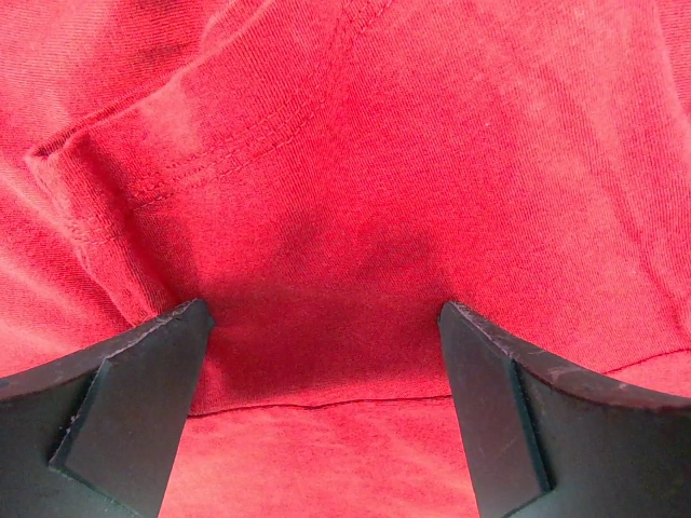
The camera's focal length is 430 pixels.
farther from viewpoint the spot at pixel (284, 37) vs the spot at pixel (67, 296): spot at pixel (67, 296)
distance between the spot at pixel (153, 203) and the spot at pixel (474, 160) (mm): 95
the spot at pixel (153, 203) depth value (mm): 127
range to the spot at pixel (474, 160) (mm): 122
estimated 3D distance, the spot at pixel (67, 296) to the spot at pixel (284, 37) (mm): 104
